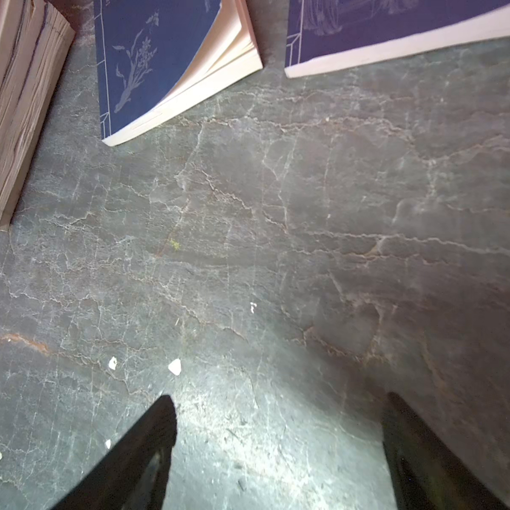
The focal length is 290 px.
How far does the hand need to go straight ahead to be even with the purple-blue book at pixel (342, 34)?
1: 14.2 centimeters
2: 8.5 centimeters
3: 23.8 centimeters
1
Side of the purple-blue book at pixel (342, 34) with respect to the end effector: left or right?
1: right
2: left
1
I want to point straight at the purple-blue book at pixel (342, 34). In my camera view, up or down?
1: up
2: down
1
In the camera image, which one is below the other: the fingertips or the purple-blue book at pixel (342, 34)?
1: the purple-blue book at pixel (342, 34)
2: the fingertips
2
